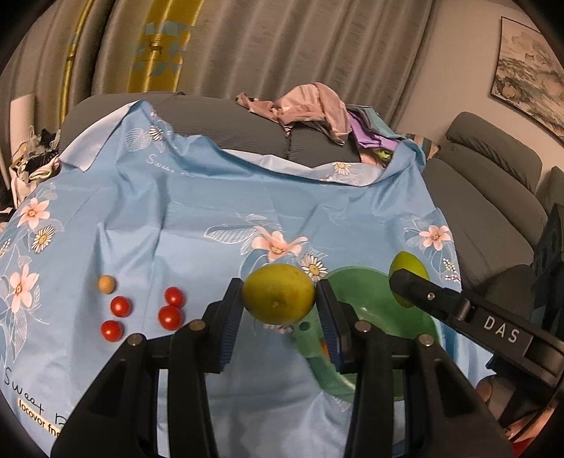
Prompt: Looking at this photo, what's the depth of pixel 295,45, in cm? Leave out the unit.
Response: 78.5

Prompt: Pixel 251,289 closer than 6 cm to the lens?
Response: no

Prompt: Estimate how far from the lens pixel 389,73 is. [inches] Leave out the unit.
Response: 39.4

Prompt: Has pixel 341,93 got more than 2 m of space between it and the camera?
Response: no

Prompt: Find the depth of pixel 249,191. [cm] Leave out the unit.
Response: 54.7

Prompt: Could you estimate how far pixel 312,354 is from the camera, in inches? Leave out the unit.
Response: 7.2

